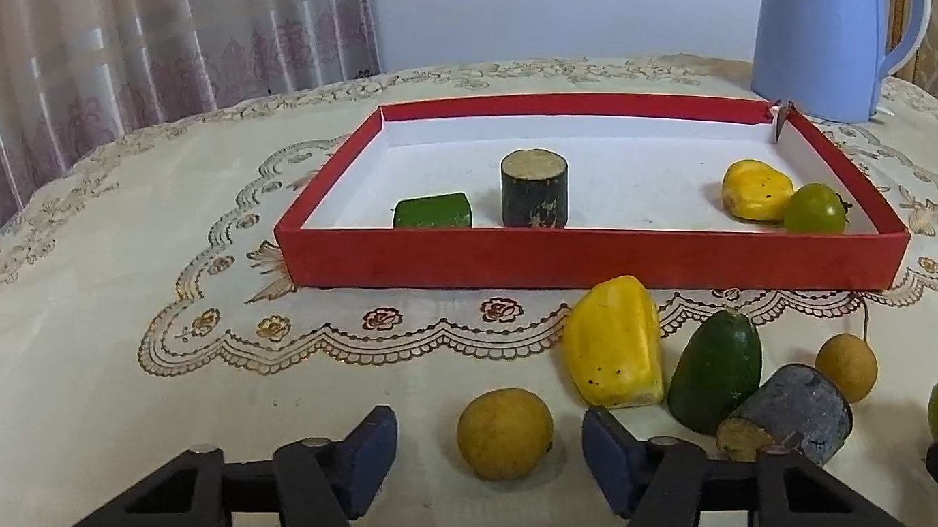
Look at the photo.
Q1. The red tray @ (378, 255) is fixed. To meet it, should the yellow fruit @ (507, 430) go farther from the camera or closer to the camera? Reply with one of those two words. Return JSON.
A1. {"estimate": "farther"}

Q2. For the yellow fruit @ (507, 430) to reach the location of the dark cylinder @ (534, 175), what distances along the camera's left/right, up/down and forward/back are needed? [cm] Round it. Use signs: + is left and up and forward. Return JSON.
A2. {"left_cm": -2, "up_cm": 10, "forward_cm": 10}

Q3. Which direction, right or left, would a robot push the dark cylinder to get it to the red tray @ (378, 255)? Return JSON.
A3. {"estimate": "left"}

Q4. Seen from the camera, does the yellow fruit @ (507, 430) have to move closer or farther to get over to the green chunk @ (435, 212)? Return JSON.
A4. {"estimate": "farther"}

Q5. Does the yellow fruit @ (507, 430) measure less than 6 cm in width? Return JSON.
A5. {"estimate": true}

Q6. From the red tray @ (378, 255), which vertical direction in the image leads to the dark cylinder? Say up or down. Return JSON.
A6. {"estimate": "up"}

